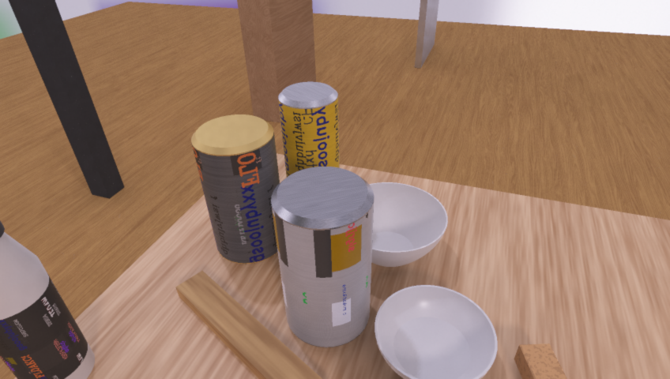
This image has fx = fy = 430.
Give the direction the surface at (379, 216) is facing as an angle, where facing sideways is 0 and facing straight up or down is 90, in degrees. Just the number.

39

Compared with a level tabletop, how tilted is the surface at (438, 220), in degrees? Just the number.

66

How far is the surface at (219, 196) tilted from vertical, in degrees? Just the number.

0

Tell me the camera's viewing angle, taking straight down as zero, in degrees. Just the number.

55

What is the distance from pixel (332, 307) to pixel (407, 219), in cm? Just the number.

16

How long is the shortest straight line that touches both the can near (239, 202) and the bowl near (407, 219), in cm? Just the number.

5

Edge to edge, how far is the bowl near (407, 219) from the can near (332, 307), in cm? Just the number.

1

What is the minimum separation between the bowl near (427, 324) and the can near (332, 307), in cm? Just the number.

1

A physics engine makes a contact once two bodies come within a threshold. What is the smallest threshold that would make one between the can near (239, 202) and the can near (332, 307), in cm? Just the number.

5

